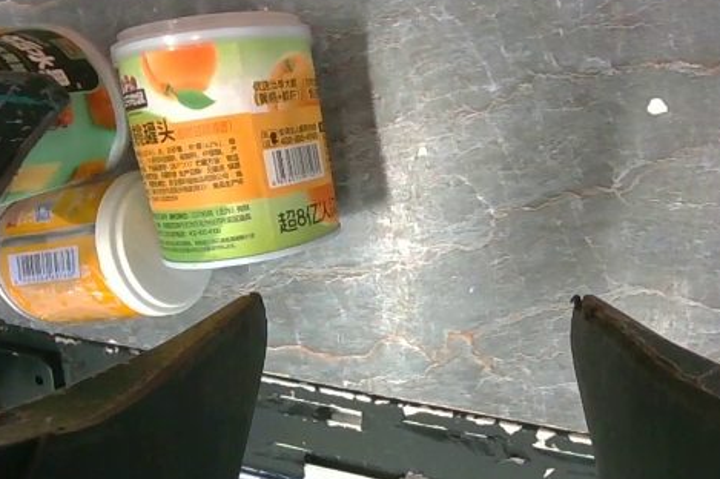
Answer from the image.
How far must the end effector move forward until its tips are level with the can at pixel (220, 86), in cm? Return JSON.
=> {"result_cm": 9.2}
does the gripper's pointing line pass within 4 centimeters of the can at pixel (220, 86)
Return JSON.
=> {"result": false}
